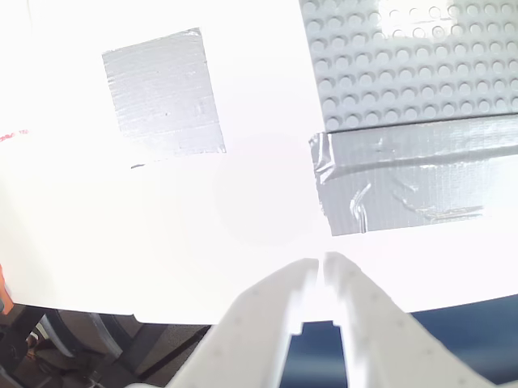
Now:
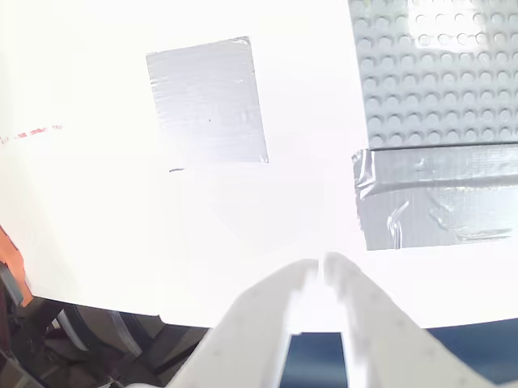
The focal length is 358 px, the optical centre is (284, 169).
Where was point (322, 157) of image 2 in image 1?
[279, 143]
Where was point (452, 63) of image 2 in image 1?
[405, 39]
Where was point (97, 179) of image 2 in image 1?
[64, 181]
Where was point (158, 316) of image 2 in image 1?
[132, 315]
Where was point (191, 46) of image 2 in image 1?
[144, 41]
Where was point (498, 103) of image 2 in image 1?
[457, 77]
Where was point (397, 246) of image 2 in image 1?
[363, 230]
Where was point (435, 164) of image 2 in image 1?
[394, 143]
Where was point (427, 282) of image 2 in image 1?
[398, 265]
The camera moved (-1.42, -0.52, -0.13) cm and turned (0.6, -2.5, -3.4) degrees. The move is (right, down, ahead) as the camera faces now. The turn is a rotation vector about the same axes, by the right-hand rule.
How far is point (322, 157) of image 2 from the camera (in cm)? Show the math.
Match in image 1: (279, 143)
Lens distortion: small
Corrected for the turn = (279, 143) rotated by (-0.6, 2.5, 3.4) degrees = (296, 147)
Shift in x = 296 - 322 = -26 px
Pixels from centre = 296 - 284 = 12 px
Depth = (focal length · move right - pixels from centre · move ahead) / shift = (358 · (-1.42) - 12 · (-0.13)) / (-26) = (-508.36 - (-1.56)) / (-26) = -506.8 / (-26) = 19.5 cm
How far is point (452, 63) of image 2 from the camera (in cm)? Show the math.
Match in image 1: (405, 39)
Lens distortion: too large to triangulate
Estimated depth ≈ 16.4 cm
